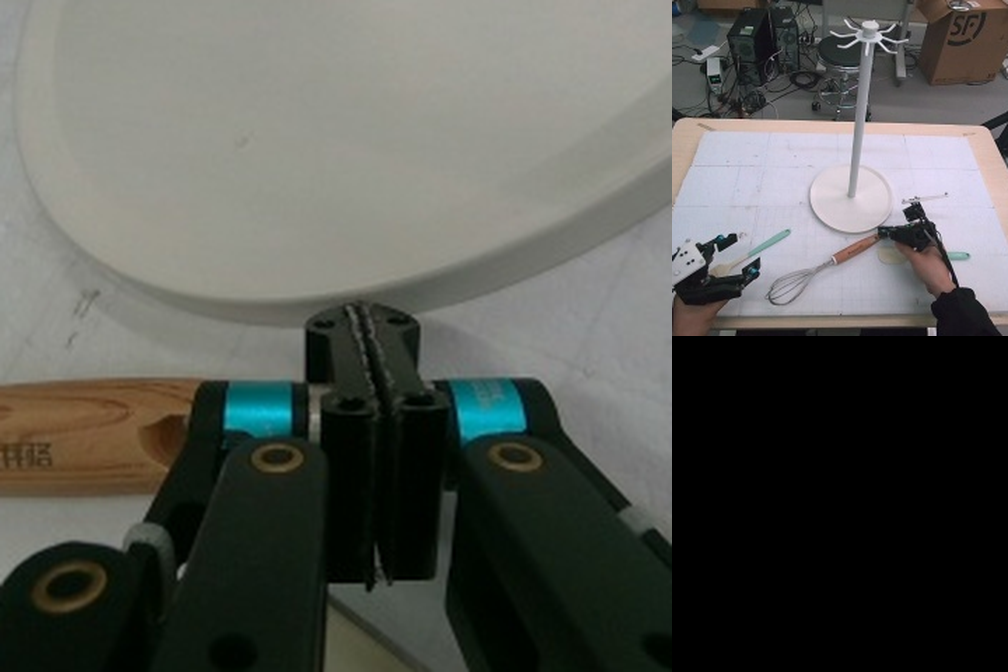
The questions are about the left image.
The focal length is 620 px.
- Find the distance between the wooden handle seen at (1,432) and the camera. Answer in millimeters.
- Around 119 mm
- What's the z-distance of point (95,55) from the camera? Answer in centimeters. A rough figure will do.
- Around 16 cm
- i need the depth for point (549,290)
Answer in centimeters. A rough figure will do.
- Around 10 cm
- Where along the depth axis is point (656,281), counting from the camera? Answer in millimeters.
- Around 99 mm
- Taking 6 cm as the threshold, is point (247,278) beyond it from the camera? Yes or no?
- Yes
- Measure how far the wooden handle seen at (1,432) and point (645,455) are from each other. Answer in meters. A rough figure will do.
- Around 0.11 m
